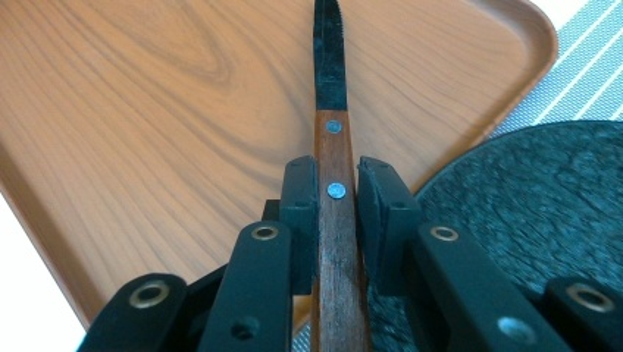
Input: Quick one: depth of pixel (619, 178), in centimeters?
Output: ~13.3 cm
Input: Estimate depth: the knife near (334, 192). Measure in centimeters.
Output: ~9.8 cm
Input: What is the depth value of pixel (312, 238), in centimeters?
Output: ~7.9 cm
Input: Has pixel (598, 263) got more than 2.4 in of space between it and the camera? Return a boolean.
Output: true
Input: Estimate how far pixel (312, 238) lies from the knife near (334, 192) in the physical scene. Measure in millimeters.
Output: ~22 mm
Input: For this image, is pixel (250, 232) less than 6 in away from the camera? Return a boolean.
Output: true
